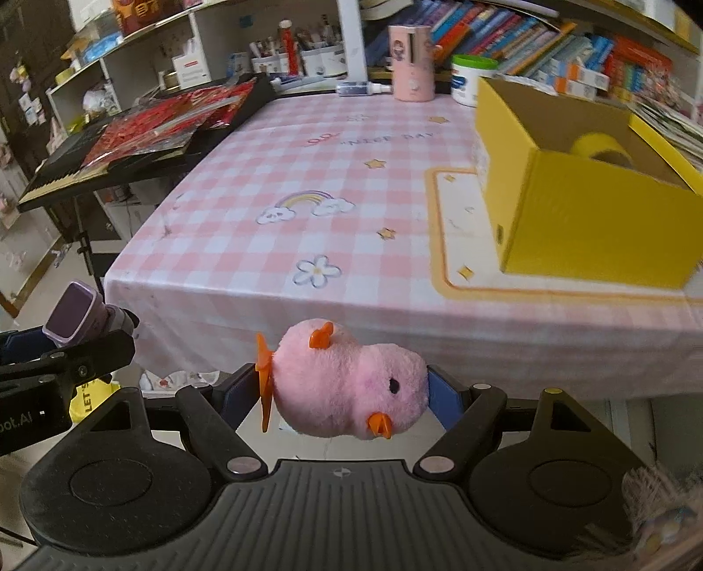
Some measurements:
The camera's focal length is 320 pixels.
Operator: Give me the direct distance from the pink plush chick located at column 346, row 380 to point column 105, row 201. A rough figure will do. Reply in plain English.
Robot: It comes to 155 cm.
Operator: Which one is closer up, the pink plush chick located at column 346, row 380 or the open yellow cardboard box located at column 584, row 183? Reply in plain English.
Robot: Going with the pink plush chick.
Operator: How far off is the yellow tape roll located at column 602, row 146 from whoever took this picture? A rough figure will do. Reply in plain English.
Robot: The yellow tape roll located at column 602, row 146 sits about 26 cm away.
Operator: How much greater is the camera distance to point column 119, row 59 than to point column 270, row 218? A rough figure will do. Reply in plain English.
Robot: Just about 36 cm.
Operator: Estimate the distance between the camera and point column 122, row 179. A rough figure will do. Reply in plain English.
Robot: About 57 cm.
Operator: Please tell me the depth of point column 407, row 399 as seen from the camera. A rough figure will do. Reply in plain English.
Robot: Close to 11 cm.
Operator: What depth does the camera see point column 105, row 201 at? A rough figure will do. Reply in plain English.
Robot: It's about 117 cm away.
Operator: The open yellow cardboard box located at column 584, row 183 from the yellow tape roll located at column 602, row 146, distance? A rough figure will do. Reply in plain English.
Robot: About 19 cm, straight-line.
